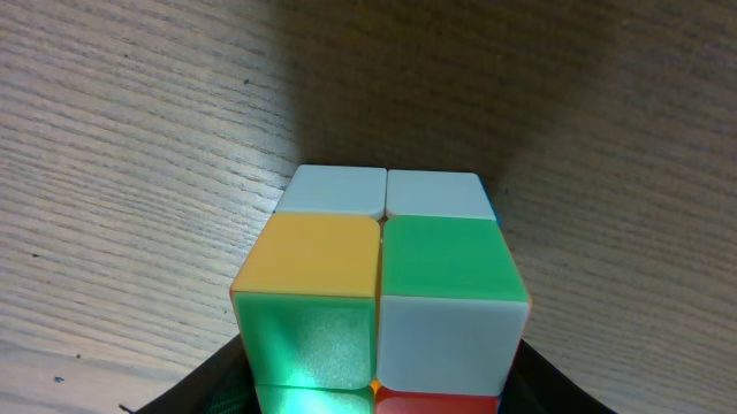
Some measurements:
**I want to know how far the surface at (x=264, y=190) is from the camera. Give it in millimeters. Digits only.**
109

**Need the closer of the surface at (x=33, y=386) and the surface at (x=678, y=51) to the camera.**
surface at (x=678, y=51)

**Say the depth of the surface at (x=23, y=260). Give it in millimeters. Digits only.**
130

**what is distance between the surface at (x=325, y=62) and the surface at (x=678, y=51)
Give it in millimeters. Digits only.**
81

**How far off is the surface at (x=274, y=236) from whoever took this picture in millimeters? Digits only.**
72

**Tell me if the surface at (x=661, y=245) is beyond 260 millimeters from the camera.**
nope

